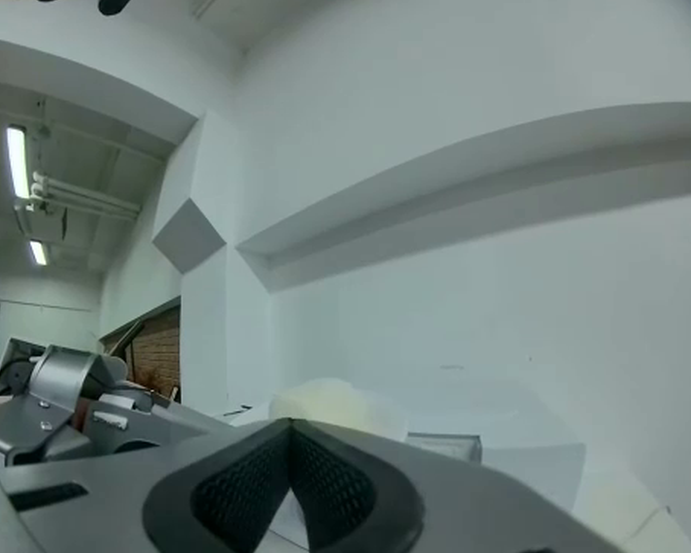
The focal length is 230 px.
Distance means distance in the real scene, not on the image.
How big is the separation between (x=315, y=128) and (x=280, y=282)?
1.766 ft

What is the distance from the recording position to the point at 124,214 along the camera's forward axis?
211.0 centimetres

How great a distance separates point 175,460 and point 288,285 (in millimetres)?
780

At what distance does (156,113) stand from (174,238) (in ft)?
2.12

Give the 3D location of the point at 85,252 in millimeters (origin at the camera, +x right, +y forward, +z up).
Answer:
(-5257, 2952, 747)

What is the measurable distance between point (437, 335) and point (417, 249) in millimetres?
228

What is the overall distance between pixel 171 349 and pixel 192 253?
0.99 meters

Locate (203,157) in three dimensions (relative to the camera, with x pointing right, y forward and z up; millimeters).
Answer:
(-515, 734, 474)

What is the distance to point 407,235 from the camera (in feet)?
2.11

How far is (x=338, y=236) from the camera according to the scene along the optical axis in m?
0.75

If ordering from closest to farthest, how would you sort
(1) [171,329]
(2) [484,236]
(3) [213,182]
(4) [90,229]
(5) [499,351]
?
(5) [499,351]
(2) [484,236]
(3) [213,182]
(1) [171,329]
(4) [90,229]

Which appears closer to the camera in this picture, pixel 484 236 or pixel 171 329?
pixel 484 236

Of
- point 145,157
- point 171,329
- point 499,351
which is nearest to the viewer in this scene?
point 499,351

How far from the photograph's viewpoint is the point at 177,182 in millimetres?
780

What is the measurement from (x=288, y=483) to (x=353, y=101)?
828 millimetres

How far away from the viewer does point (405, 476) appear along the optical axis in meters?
0.06

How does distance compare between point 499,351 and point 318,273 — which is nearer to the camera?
point 499,351

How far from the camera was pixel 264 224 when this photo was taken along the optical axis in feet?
2.29

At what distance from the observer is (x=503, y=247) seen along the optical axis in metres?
0.52

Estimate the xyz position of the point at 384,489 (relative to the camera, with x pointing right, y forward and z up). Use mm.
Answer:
(14, 51, -60)

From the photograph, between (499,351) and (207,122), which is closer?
(499,351)

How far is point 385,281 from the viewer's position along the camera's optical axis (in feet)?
2.11

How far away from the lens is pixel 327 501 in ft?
0.21
